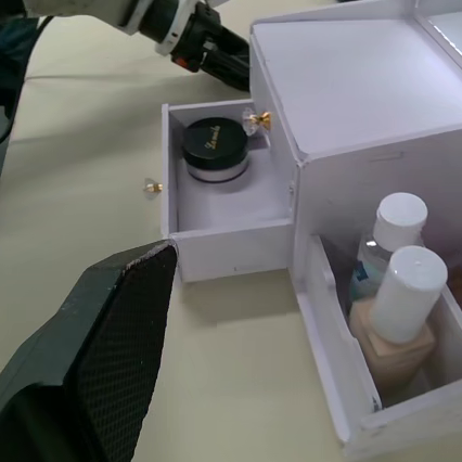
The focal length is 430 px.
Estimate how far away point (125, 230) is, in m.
0.340
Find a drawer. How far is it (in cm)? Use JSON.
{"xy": [227, 238], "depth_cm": 27.2}
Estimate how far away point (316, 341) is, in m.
0.269
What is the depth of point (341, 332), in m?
0.223
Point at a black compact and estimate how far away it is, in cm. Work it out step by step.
Location: (215, 141)
Edges: (182, 150), (247, 150)
Apparent span = 247 - 182 = 65 px
Actual span ~ 5.1 cm
Distance from the camera = focal length * actual span / apparent span = 430 * 5.1 / 65 = 33.7 cm
